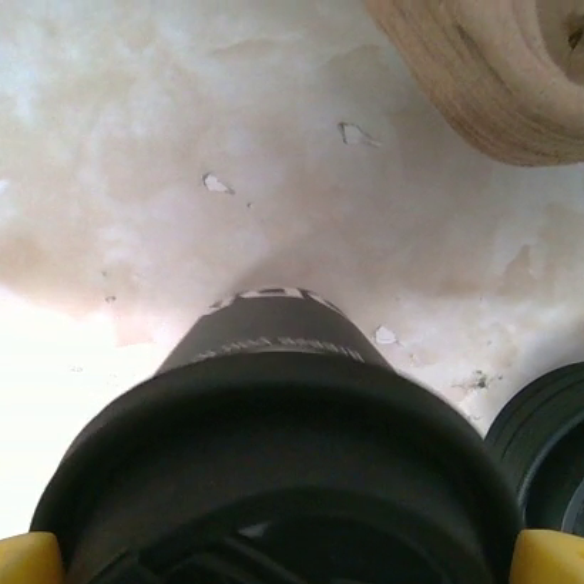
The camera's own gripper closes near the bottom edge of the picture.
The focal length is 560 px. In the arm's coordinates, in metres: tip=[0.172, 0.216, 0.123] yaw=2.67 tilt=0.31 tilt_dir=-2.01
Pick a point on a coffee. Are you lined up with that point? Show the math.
Coffee: pixel (272, 429)
Going straight down, the gripper lands at: (288, 559)
Gap right in the picture ≈ -0.002 m
Gap up in the picture ≈ 0.025 m
Picture right, in the arm's axes = (cos(yaw), sin(yaw)) = (cos(2.67), sin(2.67)) = (-0.891, 0.454)
Picture up, in the arm's axes = (-sin(yaw), cos(yaw)) = (-0.454, -0.891)
Move = gap right × picture right + gap up × picture up = -0.002 × (-0.891, 0.454) + 0.025 × (-0.454, -0.891) = (-0.010, -0.023) m
New position = tip + move = (0.172, 0.216) + (-0.010, -0.023) = (0.162, 0.193) m
Distance to move = √((-0.010)² + (-0.023)²) = 0.025 m
Lined up (within 0.02 m)? 0.025 ≥ 0.02, so no
